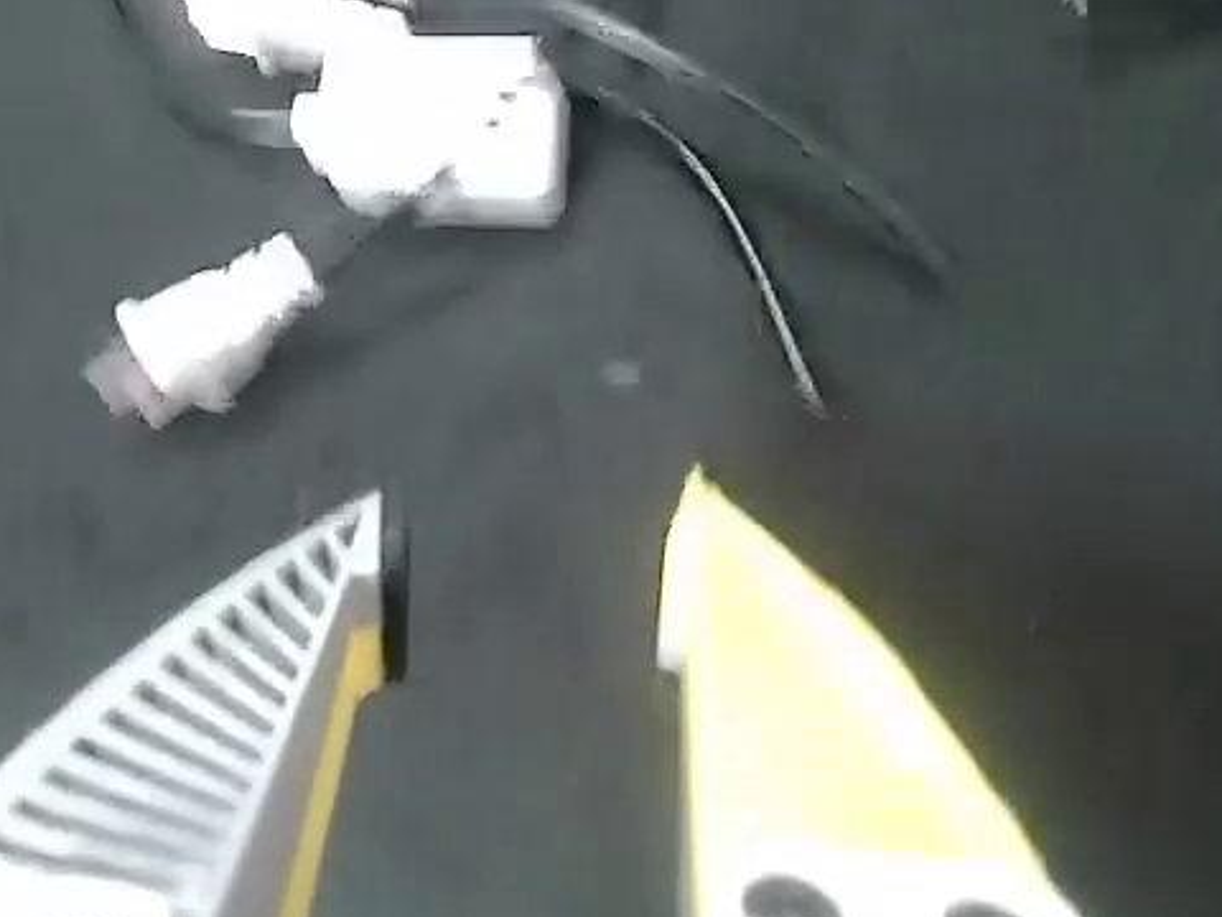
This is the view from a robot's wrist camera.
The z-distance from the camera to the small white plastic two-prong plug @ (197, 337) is 25 cm.
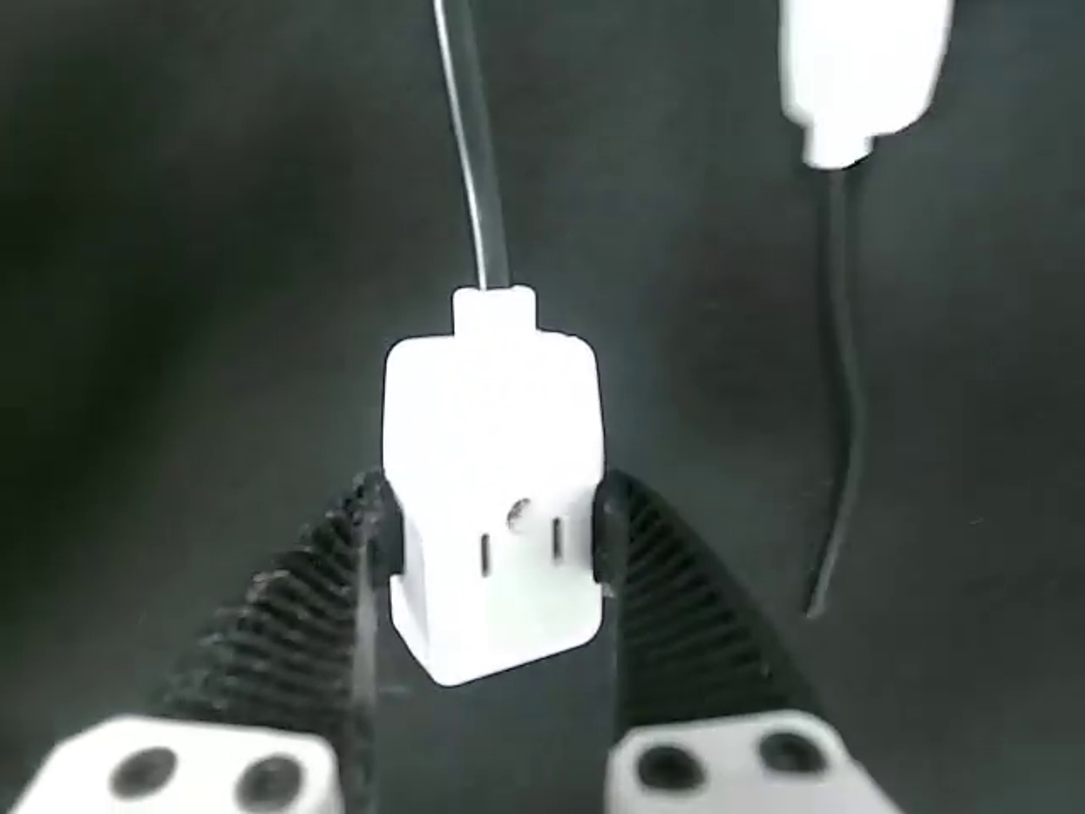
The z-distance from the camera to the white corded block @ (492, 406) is 12 cm.
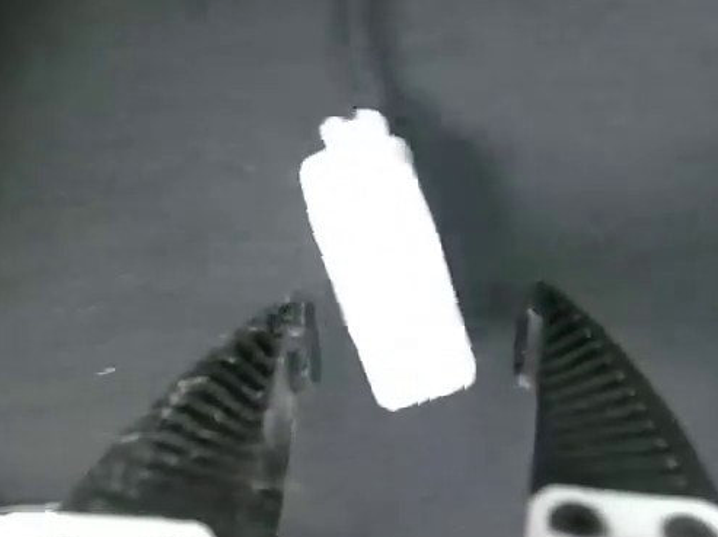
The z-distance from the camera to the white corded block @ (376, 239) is 12 cm.
